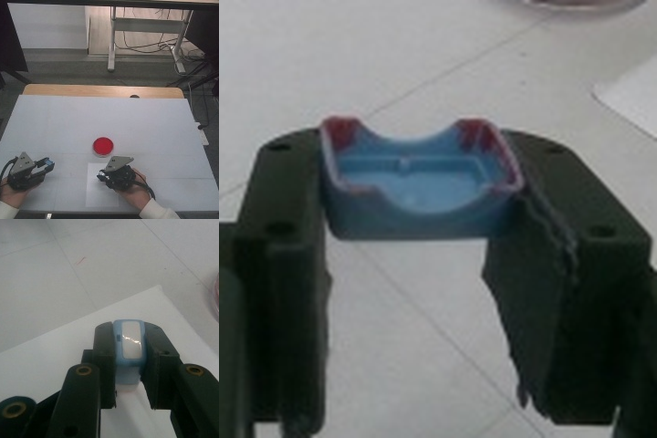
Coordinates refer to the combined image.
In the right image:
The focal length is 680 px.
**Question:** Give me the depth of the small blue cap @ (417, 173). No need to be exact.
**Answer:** 9 cm

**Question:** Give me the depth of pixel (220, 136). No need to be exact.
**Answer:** 20 cm

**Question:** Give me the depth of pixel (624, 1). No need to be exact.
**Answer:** 26 cm

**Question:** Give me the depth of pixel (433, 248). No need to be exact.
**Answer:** 18 cm

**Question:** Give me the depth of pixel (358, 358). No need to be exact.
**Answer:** 16 cm

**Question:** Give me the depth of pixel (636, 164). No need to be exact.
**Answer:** 21 cm

